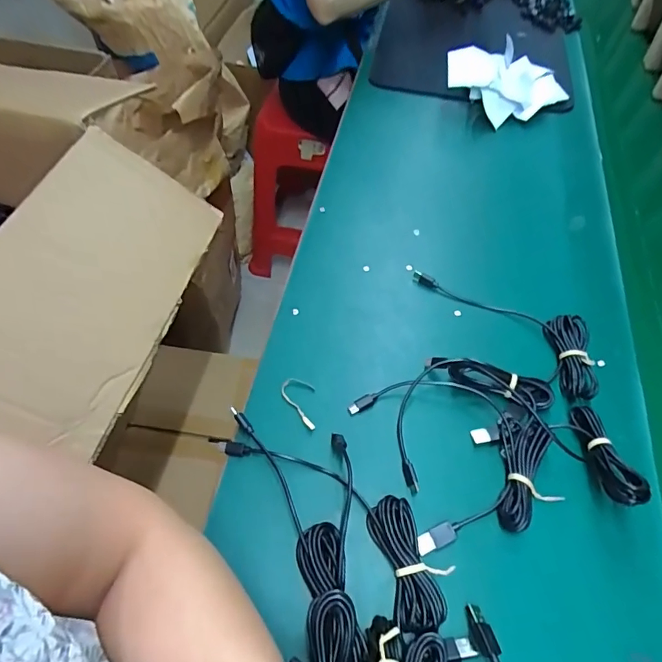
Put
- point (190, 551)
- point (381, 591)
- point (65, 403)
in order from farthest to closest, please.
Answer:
point (65, 403) → point (381, 591) → point (190, 551)

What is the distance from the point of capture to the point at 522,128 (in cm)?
65.7

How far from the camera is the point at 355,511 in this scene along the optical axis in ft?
1.154

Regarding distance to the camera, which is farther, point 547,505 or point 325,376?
point 325,376

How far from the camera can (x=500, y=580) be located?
0.346 metres

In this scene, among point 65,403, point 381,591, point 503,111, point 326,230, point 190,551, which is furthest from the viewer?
point 503,111

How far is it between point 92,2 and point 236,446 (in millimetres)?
1262

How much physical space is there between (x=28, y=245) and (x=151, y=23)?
92.4 centimetres

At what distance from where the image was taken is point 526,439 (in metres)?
0.382

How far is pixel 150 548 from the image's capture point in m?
0.286

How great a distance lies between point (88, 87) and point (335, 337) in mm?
588

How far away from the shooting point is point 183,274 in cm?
56.7

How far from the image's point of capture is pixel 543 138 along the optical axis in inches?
25.37

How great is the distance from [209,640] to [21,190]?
669 mm

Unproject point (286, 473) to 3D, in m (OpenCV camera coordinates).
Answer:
(-0.036, 0.115, 0.375)

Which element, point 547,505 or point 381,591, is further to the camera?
point 547,505

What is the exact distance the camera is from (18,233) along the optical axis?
18.20 inches

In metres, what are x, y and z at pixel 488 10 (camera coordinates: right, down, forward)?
(0.282, -0.575, 0.833)

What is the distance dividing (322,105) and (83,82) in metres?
0.496

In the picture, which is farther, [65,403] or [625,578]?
[65,403]

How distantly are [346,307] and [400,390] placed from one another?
0.109 m

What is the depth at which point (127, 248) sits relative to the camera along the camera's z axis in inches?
20.77

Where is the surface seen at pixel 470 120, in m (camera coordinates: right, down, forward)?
(0.199, -0.301, 0.663)
